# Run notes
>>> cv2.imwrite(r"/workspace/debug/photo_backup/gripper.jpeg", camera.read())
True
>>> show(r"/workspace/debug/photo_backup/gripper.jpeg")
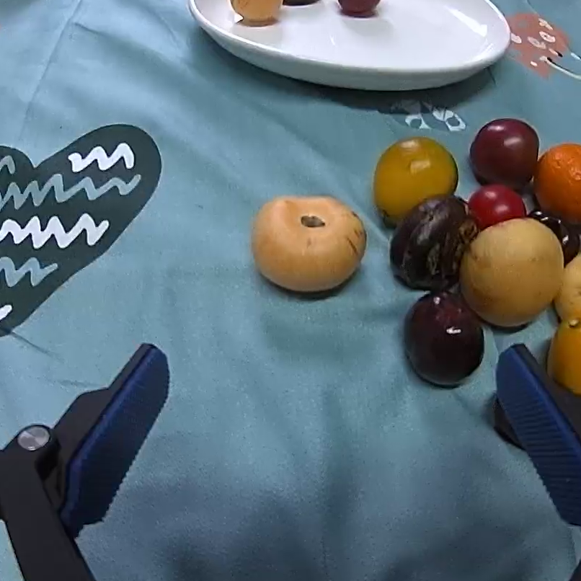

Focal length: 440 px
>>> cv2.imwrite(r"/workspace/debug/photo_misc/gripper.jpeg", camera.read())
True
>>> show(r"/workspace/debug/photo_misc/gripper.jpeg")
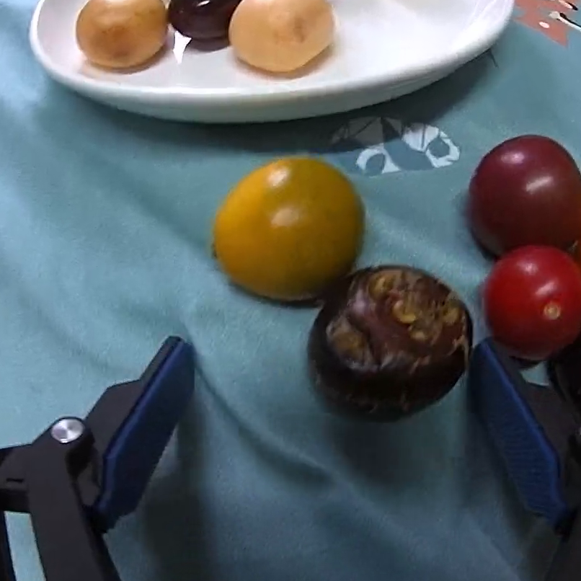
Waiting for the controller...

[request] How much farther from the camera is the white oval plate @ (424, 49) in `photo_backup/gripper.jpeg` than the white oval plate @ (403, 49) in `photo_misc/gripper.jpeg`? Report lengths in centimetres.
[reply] 12.8 centimetres.
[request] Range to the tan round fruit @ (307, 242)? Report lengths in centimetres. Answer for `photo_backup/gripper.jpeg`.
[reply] 16.5 centimetres.
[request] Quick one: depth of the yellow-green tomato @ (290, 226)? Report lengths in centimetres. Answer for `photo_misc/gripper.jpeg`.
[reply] 10.8 centimetres.
